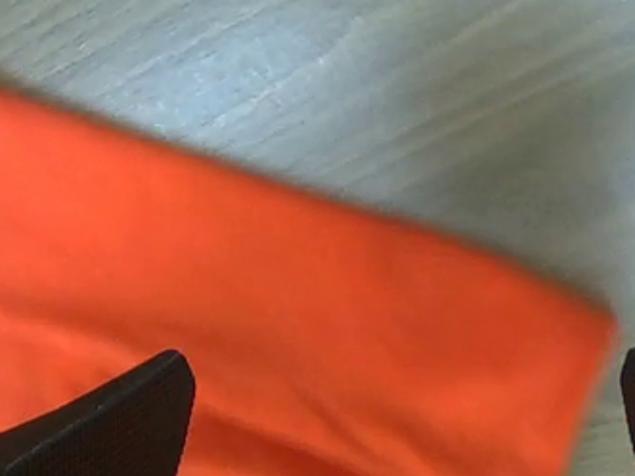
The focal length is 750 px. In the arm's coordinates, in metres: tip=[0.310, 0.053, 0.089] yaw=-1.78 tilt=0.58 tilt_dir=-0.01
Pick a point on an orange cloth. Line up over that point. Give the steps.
Orange cloth: pixel (12, 245)
Going straight down, the gripper lands at: (443, 260)
Offset right in the picture ≈ -0.137 m
Offset up in the picture ≈ 0.002 m
Picture right, in the arm's axes = (cos(yaw), sin(yaw)) = (cos(-1.78), sin(-1.78)) = (-0.208, -0.978)
Picture up, in the arm's axes = (-sin(yaw), cos(yaw)) = (0.978, -0.208)
Move = offset right * picture right + offset up * picture up = -0.137 * (-0.208, -0.978) + 0.002 * (0.978, -0.208) = (0.030, 0.134) m
New position = tip + move = (0.310, 0.053) + (0.030, 0.134) = (0.340, 0.187) m
Distance to move = sqrt(0.030^2 + 0.134^2) = 0.137 m
Lined up already (within 0.02 m)? 0.137 >= 0.02, so no
